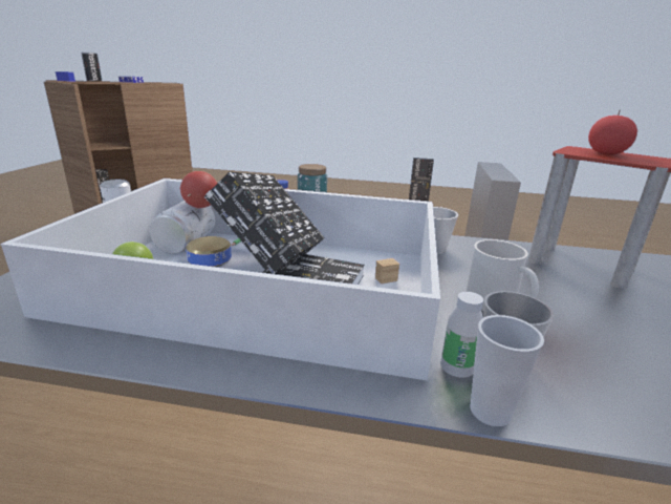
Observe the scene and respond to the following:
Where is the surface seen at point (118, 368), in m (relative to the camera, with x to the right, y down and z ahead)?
(-0.277, 0.148, 0.519)

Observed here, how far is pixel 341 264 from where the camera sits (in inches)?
30.07

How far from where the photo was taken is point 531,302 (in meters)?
0.551

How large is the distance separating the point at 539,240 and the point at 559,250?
0.133m

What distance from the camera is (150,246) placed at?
865 millimetres

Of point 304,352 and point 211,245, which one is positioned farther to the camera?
point 211,245

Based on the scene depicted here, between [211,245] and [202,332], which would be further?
[211,245]

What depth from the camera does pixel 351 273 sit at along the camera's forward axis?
2.392 ft

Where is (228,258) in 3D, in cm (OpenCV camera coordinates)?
(-21.2, 1.3, 79.9)

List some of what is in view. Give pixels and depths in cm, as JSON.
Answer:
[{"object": "jar", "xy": [180, 227], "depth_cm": 79.4}, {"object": "bottle", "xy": [461, 335], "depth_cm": 50.2}, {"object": "cup", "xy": [502, 366], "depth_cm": 41.5}, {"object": "mug", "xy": [498, 270], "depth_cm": 64.4}]

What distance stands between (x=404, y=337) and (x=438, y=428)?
108 mm

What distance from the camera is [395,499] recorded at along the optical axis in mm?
1298

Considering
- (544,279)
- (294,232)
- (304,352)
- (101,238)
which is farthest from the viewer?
(544,279)

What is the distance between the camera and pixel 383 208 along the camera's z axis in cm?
84.6

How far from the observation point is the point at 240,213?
2.110ft

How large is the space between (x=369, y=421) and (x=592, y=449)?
23.7 centimetres

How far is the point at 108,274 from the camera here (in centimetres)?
55.1

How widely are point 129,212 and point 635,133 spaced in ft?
3.177
